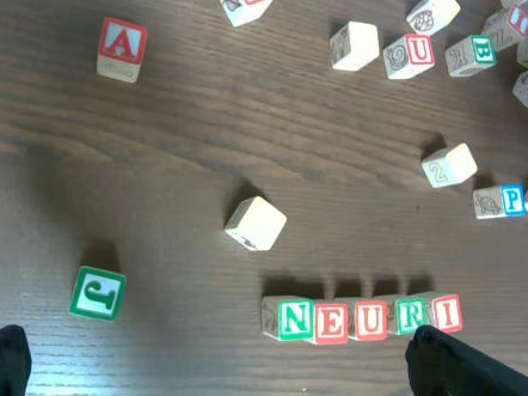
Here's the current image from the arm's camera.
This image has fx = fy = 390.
Of the pale-sided cube @ 354,43 and the green cube @ 99,287, which object has the smaller physical size?
Answer:
green cube
The pale-sided cube @ 354,43 stays where it is. Does the green cube @ 99,287 need to be moved left or right to reach it?
Answer:
right
For the green cube @ 99,287 to reach the pale-sided cube @ 354,43, which vertical direction in the image does it need to move?
Answer:
up
